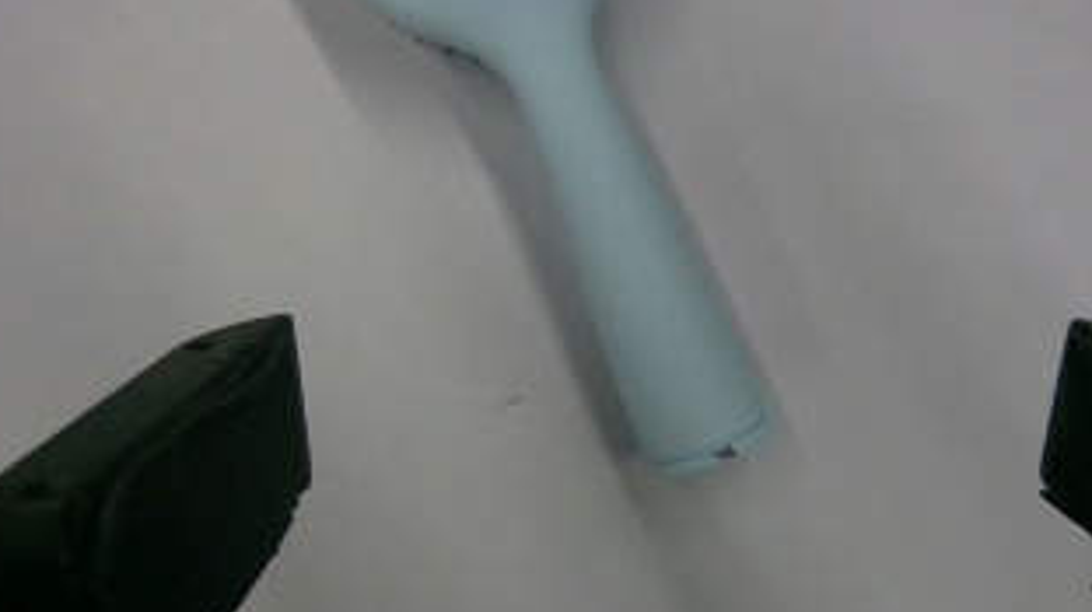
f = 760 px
> For my lab report, what is the width of the handle at (694, 403) (meters)? Tell me briefly.
The span of the handle at (694, 403) from edge to edge is 0.025 m.
> How long is the handle at (694, 403), measured along its longest visible side (meters)? Tell me briefly.
In the real world, the longest dimension of the handle at (694, 403) is about 0.101 m.
> the depth at the handle at (694, 403) (meters)? Tell me briefly.
The camera is separated from the handle at (694, 403) by 0.164 m.
